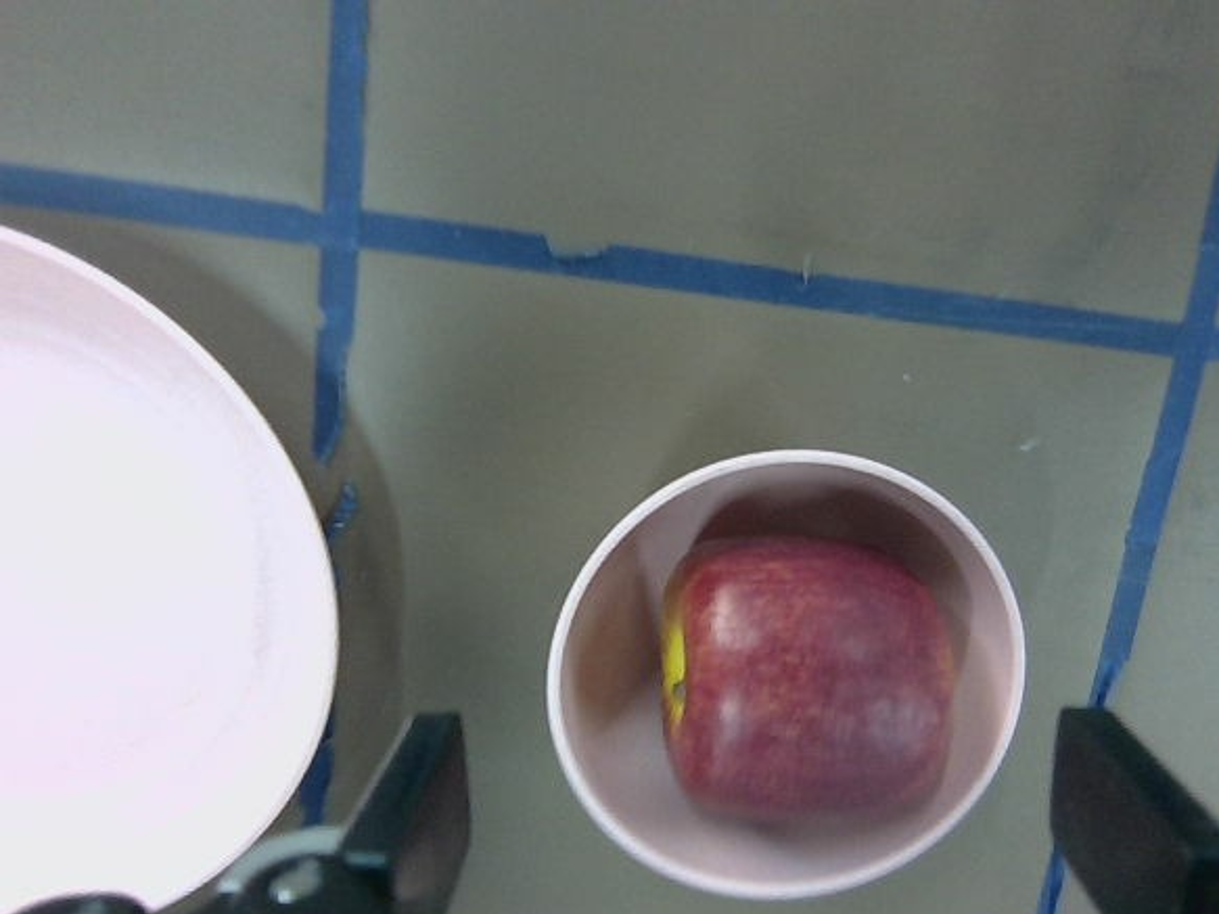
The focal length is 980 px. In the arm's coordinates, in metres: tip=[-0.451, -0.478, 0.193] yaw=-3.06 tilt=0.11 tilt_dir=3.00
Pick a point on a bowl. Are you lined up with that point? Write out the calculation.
Bowl: at (816, 492)
Going straight down, the gripper lands at: (708, 593)
Gap right in the image ≈ 0.032 m
Gap up in the image ≈ 0.015 m
Image right, in the arm's axes = (cos(yaw), sin(yaw)) = (cos(-3.06), sin(-3.06)) = (-0.997, -0.082)
Image up, in the arm's axes = (-sin(yaw), cos(yaw)) = (0.082, -0.997)
Move = gap right × image right + gap up × image up = 0.032 × (-0.997, -0.082) + 0.015 × (0.082, -0.997) = (-0.031, -0.018) m
New position = tip + move = (-0.451, -0.478) + (-0.031, -0.018) = (-0.482, -0.496) m
Distance to move = √((-0.031)² + (-0.018)²) = 0.036 m
Lined up (within 0.02 m)? 0.036 ≥ 0.02, so no
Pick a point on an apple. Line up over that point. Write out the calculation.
Apple: at (806, 653)
Going straight down, the gripper lands at: (708, 593)
Gap right in the image ≈ 0.021 m
Gap up in the image ≈ -0.012 m
Image right, in the arm's axes = (cos(yaw), sin(yaw)) = (cos(-3.06), sin(-3.06)) = (-0.997, -0.082)
Image up, in the arm's axes = (-sin(yaw), cos(yaw)) = (0.082, -0.997)
Move = gap right × image right + gap up × image up = 0.021 × (-0.997, -0.082) + (-0.012) × (0.082, -0.997) = (-0.022, 0.010) m
New position = tip + move = (-0.451, -0.478) + (-0.022, 0.010) = (-0.473, -0.468) m
Distance to move = √((-0.022)² + 0.010²) = 0.024 m
Lined up to begin with (within 0.02 m)? 0.024 ≥ 0.02, so no
